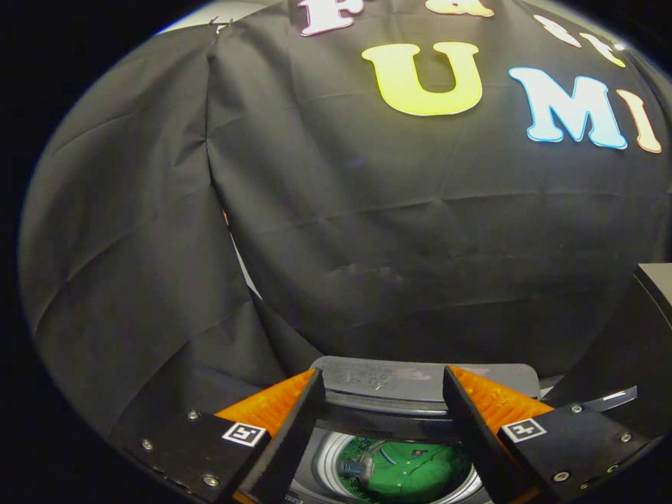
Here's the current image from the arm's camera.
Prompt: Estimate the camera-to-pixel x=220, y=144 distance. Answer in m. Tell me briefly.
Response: The range from the camera to pixel x=220, y=144 is 0.582 metres.

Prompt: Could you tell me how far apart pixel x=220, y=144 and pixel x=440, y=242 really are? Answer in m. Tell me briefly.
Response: Measured point to point, pixel x=220, y=144 and pixel x=440, y=242 are 0.693 metres apart.

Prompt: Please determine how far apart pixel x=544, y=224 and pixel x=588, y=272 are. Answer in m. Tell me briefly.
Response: Between pixel x=544, y=224 and pixel x=588, y=272, the distance is 0.271 metres.

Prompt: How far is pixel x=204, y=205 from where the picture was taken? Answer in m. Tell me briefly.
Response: Measured from the camera, pixel x=204, y=205 is 0.593 metres away.

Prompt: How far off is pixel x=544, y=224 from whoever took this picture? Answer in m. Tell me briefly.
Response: From the lens, pixel x=544, y=224 is about 0.526 metres away.

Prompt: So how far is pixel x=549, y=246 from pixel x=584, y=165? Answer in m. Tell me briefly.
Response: A string stretched from pixel x=549, y=246 to pixel x=584, y=165 would measure 0.316 metres.

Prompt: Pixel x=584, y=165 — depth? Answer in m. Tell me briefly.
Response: In camera coordinates, pixel x=584, y=165 has a depth of 0.400 metres.

